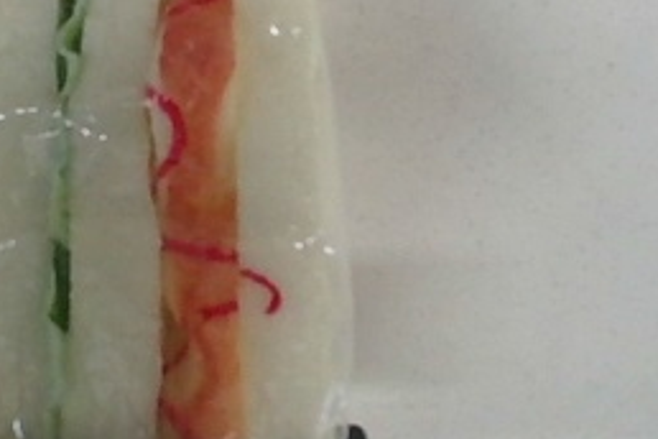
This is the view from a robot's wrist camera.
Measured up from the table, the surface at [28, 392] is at 3.4 inches.
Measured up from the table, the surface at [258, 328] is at 3.2 inches.
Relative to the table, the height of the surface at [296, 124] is 2.4 inches.
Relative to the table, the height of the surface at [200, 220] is 2.9 inches.
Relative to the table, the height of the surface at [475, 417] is 0.0 inches.
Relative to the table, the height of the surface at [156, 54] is 2.2 inches.
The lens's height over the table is 7.3 inches.
